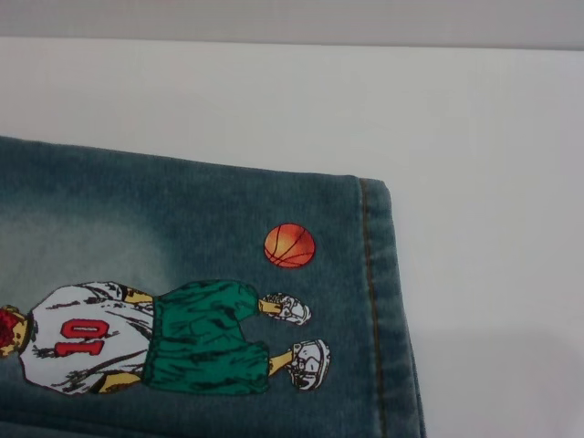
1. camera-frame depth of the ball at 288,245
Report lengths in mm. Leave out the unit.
293
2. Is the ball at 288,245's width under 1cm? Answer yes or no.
no
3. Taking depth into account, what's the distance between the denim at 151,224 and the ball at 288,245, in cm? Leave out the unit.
7.4
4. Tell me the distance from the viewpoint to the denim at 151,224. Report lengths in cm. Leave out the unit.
29.5
